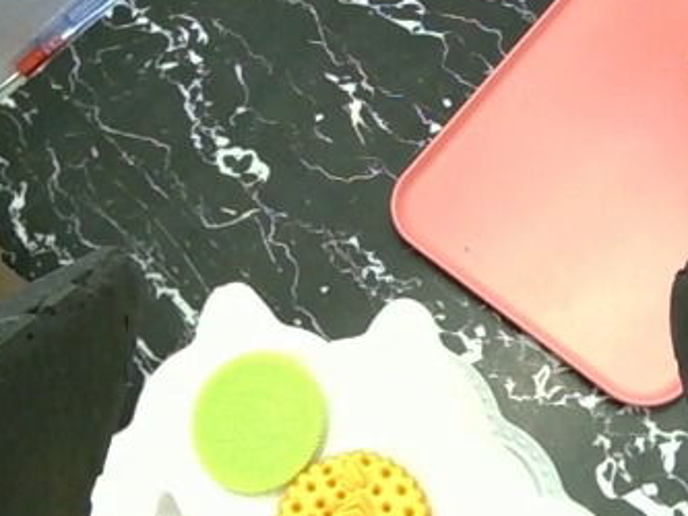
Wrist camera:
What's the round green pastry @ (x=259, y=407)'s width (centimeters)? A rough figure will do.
4 centimeters or so.
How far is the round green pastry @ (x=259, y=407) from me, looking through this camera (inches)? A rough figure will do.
Its depth is about 11 inches.
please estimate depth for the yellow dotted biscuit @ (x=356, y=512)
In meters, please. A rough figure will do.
Maybe 0.27 meters.
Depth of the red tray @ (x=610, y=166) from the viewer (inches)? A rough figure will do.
The camera is 23 inches from the red tray @ (x=610, y=166).
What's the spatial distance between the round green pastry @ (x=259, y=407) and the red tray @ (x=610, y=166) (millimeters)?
Just about 361 millimeters.
